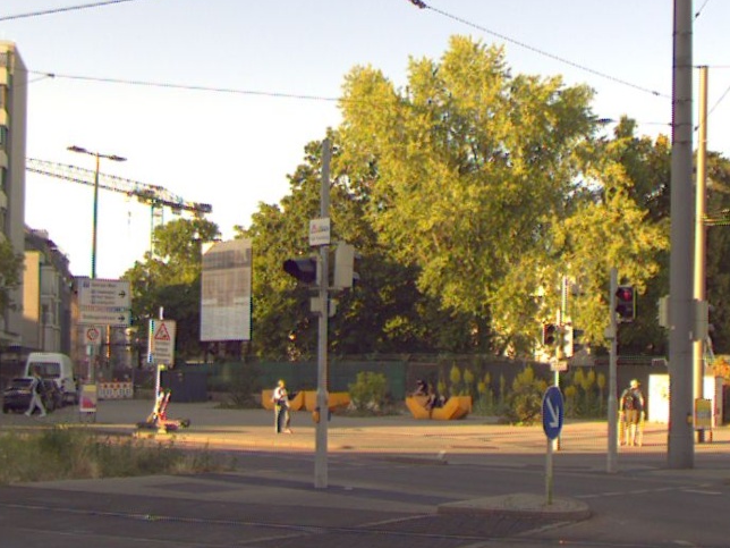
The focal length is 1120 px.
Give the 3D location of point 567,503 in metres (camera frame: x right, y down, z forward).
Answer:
(2.20, 2.40, 12.08)

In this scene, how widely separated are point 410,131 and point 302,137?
1143 cm

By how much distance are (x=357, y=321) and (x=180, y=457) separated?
186 feet

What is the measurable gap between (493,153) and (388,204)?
7.11m

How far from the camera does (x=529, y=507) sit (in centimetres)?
1199

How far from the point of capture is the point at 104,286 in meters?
37.9

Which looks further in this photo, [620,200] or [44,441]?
[620,200]

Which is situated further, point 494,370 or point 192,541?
point 494,370

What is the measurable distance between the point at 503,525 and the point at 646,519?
68.5 inches

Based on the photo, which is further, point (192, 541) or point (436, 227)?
point (436, 227)

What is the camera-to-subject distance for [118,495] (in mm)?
13039

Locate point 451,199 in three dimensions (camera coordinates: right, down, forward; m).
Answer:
(5.02, -4.15, 65.84)

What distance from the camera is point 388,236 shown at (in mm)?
75328

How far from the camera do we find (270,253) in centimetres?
7615

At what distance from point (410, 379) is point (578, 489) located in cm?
4196

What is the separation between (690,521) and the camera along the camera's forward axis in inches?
453

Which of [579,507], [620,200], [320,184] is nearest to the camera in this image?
[579,507]

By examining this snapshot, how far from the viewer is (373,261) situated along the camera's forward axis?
231ft

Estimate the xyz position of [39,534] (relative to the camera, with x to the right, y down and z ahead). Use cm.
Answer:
(-297, 227, 994)

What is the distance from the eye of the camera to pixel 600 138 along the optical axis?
6660cm

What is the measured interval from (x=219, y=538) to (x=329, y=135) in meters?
68.3

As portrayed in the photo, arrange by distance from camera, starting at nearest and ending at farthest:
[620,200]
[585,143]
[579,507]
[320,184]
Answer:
[579,507] < [620,200] < [585,143] < [320,184]

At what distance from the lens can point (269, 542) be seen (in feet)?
32.3
